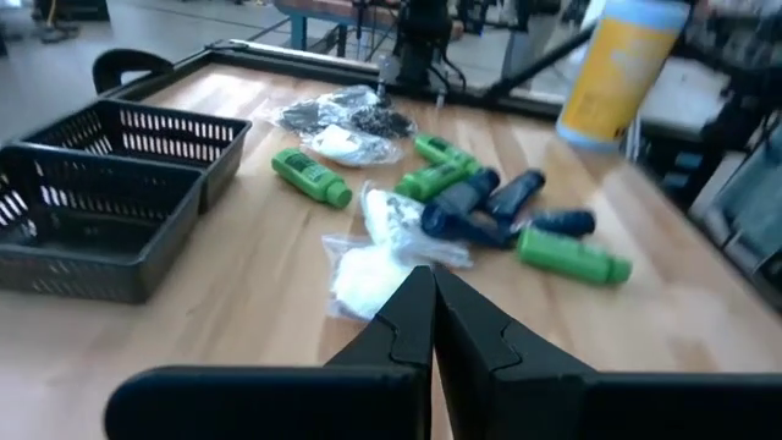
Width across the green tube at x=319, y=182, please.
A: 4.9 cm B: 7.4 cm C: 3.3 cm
C

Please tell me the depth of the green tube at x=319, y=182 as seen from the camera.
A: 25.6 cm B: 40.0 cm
B

